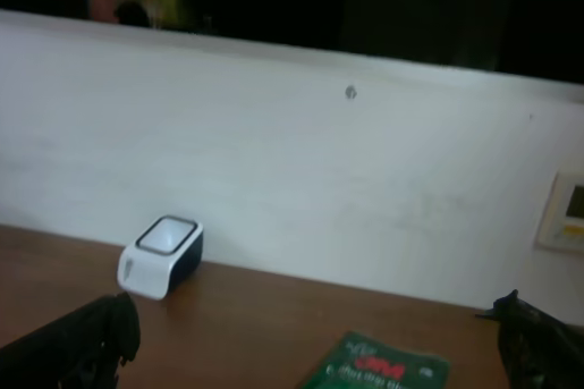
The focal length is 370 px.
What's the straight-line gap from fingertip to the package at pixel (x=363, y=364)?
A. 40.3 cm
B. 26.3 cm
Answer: A
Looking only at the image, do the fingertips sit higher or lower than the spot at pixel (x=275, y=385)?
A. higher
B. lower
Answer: A
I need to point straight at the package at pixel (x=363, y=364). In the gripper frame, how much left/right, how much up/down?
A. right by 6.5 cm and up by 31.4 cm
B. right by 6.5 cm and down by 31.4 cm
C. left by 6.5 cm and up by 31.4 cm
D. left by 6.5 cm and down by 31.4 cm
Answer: B
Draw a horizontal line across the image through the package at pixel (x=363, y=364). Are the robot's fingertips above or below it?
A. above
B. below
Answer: A
